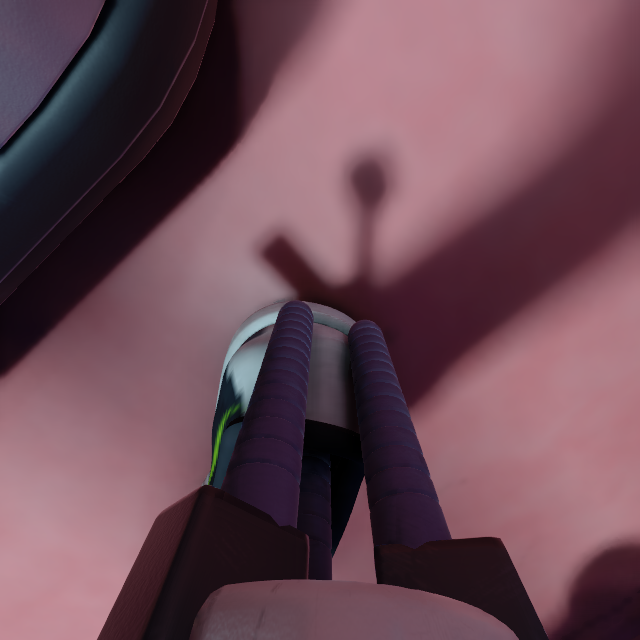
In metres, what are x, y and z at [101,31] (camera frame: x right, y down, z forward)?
(-0.052, -0.069, 0.064)

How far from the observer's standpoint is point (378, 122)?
0.15 m

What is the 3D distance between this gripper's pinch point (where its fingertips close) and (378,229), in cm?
7.6

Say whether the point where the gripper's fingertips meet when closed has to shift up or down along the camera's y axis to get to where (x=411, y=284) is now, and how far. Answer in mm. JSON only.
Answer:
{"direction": "up", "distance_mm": 31}

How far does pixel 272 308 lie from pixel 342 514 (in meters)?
0.11

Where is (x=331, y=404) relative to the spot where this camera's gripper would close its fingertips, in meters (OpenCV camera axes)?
(0.002, 0.024, -0.041)

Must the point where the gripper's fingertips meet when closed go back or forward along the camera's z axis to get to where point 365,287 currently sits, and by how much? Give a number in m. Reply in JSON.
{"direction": "forward", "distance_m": 0.032}

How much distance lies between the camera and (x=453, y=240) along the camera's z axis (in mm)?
169

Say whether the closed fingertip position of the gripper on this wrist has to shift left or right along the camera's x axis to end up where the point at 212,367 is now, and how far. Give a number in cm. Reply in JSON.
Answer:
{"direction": "left", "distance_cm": 7.4}

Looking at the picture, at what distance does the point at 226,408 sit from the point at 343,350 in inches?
2.26

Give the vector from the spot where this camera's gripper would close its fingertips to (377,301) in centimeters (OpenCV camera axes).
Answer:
(3.5, -2.0, 3.5)

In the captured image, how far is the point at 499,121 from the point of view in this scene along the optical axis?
15.5 cm

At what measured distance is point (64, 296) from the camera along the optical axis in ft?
0.53

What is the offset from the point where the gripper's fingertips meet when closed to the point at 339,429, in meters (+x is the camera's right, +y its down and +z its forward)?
(0.004, 0.029, -0.052)

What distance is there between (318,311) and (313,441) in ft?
0.26

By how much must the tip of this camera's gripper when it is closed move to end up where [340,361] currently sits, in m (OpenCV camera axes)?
(0.007, 0.011, -0.021)

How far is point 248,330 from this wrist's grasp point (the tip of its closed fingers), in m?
0.04

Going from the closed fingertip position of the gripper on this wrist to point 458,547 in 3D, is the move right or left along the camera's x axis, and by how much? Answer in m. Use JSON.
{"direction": "right", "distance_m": 0.024}

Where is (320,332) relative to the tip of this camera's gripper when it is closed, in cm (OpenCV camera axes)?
(-0.2, -0.2, -0.9)

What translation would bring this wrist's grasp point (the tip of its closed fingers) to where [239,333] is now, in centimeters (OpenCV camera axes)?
(-4.8, 0.0, 1.0)
